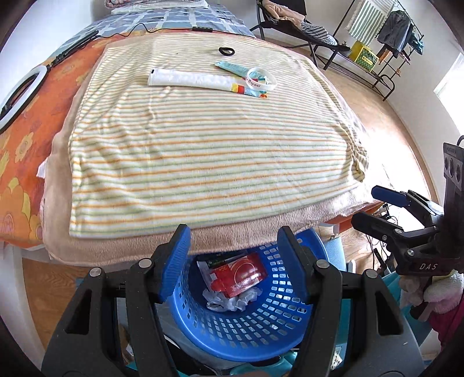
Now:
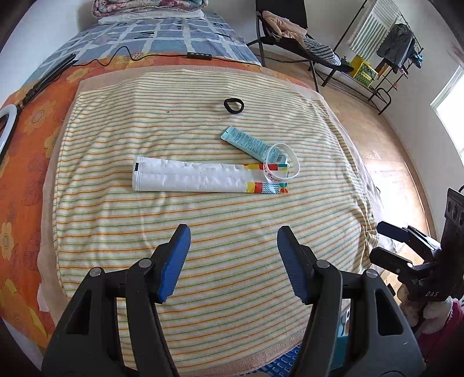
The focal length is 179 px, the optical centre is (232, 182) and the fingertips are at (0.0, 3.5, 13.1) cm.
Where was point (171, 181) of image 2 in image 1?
[175, 79]
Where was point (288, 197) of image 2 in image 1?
[267, 100]
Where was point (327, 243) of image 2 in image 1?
[308, 137]
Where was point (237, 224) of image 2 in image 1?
[222, 106]
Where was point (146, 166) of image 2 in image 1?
[159, 71]
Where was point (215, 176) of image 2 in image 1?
[207, 78]
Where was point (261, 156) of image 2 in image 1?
[245, 74]
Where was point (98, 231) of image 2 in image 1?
[115, 106]
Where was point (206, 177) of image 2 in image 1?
[201, 77]
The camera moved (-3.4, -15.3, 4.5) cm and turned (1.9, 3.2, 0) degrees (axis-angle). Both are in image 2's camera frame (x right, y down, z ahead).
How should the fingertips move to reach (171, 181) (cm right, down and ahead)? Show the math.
Same point in image 1: (175, 79)
Lens distortion: too large to triangulate
Estimated depth: about 19.0 cm
Right of the camera: about -6.7 cm
Down from the camera: about -0.1 cm
From the fingertips = (right, down, depth) - fingertips = (-6.7, -0.1, 19.0) - (0.0, 3.5, 13.1) = (-6.7, -3.6, 5.9) cm
Between the fingers? no
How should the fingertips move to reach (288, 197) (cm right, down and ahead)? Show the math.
Same point in image 1: (267, 100)
Lens distortion: too large to triangulate
Estimated depth: about 24.3 cm
Right of the camera: about 7.9 cm
Down from the camera: about 2.1 cm
From the fingertips = (right, down, depth) - fingertips = (7.9, 2.1, 24.3) - (0.0, 3.5, 13.1) = (7.9, -1.4, 11.2) cm
Between the fingers? no
